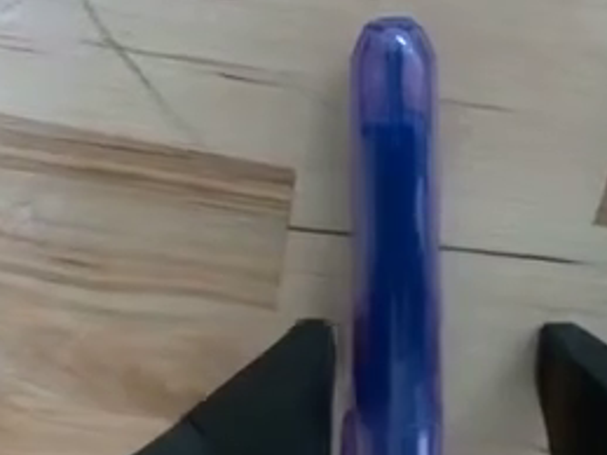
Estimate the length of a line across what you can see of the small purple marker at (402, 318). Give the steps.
Physical span: about 1.0 cm
Endpoints: (351, 317), (438, 319)
Span in pixels = sqrt((438 - 351)^2 + (319 - 317)^2) = 87 px
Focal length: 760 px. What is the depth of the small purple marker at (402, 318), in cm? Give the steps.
Depth = focal length * physical span / span in pixels = 760 * 1.0 / 87 = 8.7 cm
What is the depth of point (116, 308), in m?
0.098
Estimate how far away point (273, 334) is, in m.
0.098
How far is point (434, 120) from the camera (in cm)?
8.5
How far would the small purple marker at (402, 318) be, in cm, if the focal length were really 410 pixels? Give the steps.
Depth = focal length * physical span / span in pixels = 410 * 1.0 / 87 = 4.7 cm
